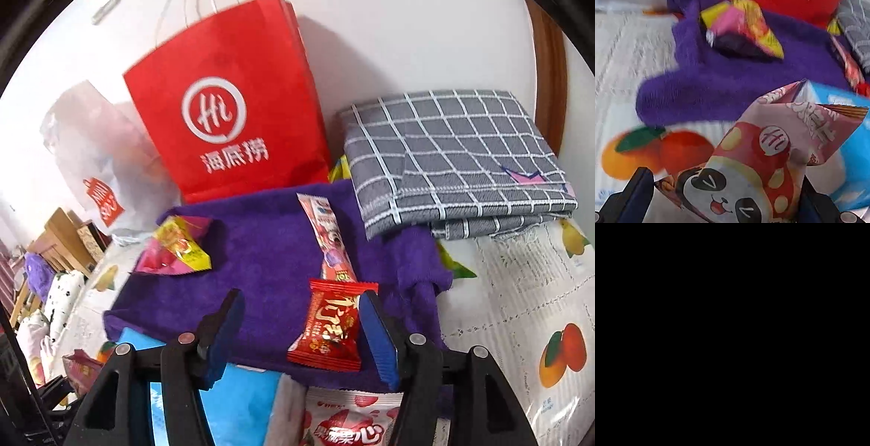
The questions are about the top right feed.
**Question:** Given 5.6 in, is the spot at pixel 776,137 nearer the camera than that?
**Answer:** Yes

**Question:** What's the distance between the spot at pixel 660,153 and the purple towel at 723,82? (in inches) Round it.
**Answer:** 3 in

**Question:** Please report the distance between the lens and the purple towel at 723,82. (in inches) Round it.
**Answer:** 7 in

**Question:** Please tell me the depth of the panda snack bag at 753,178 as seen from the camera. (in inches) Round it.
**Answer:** 3 in

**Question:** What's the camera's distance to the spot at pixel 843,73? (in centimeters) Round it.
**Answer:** 34 cm

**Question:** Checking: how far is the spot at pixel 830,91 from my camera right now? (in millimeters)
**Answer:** 172 mm

